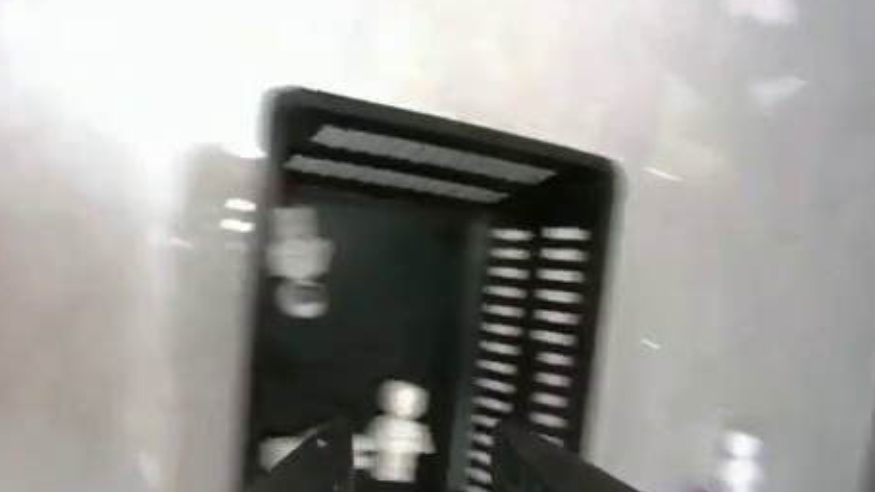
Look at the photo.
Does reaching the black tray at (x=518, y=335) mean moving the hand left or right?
right
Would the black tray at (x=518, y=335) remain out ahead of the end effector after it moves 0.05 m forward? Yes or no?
Yes
